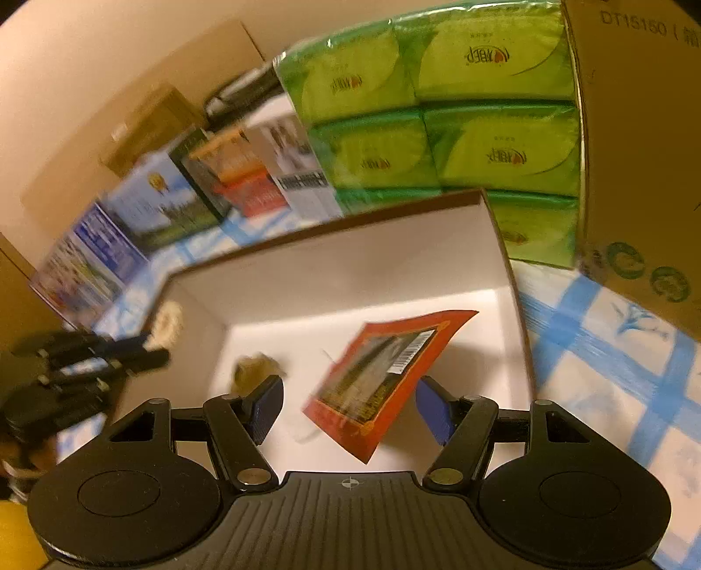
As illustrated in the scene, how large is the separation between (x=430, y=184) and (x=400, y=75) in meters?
0.110

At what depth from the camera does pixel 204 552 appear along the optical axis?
1.39 inches

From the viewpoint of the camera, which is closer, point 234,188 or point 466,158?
point 466,158

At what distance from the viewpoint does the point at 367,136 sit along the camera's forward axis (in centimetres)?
28.3

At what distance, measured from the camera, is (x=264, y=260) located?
0.301 meters

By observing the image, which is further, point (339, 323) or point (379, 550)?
point (339, 323)

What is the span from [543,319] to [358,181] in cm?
23.1

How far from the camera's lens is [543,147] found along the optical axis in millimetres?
201

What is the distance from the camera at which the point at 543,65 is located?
0.151m

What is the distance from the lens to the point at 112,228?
62.3 cm

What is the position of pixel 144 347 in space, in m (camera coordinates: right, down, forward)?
(-0.162, 0.035, 0.222)

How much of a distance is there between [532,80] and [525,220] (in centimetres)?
13.0

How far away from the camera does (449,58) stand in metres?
0.188

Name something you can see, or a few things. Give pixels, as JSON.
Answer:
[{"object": "red packet", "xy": [381, 382]}]

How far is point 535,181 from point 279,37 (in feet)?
4.604

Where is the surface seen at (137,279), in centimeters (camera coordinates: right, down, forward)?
(-52.8, -5.9, 69.2)

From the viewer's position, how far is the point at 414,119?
9.69 inches

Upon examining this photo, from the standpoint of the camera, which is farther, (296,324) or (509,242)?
(296,324)
